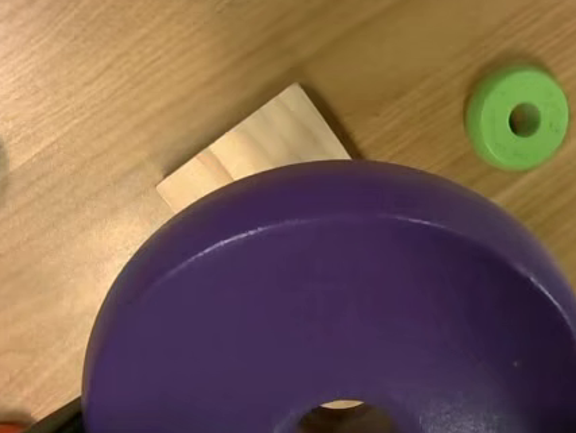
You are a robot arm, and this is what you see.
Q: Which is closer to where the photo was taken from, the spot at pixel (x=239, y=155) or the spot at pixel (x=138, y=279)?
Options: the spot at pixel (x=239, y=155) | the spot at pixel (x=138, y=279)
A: the spot at pixel (x=138, y=279)
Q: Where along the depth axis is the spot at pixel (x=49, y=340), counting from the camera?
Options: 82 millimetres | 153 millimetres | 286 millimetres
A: 286 millimetres
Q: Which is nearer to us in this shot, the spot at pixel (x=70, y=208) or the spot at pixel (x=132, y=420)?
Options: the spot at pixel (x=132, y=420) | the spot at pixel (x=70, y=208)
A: the spot at pixel (x=132, y=420)
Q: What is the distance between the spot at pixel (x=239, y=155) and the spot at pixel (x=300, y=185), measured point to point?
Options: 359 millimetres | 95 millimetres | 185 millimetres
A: 185 millimetres
